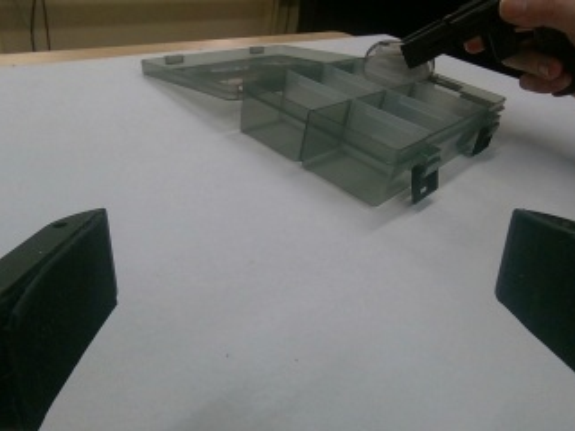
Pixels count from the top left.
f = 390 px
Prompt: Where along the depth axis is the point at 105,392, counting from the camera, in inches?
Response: roughly 5.0 inches

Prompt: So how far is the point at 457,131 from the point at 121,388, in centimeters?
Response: roughly 25.4 centimeters

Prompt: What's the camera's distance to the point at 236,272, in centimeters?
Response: roughly 18.2 centimeters

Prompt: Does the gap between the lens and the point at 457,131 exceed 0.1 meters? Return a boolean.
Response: true

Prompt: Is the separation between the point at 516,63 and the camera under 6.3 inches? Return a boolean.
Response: false

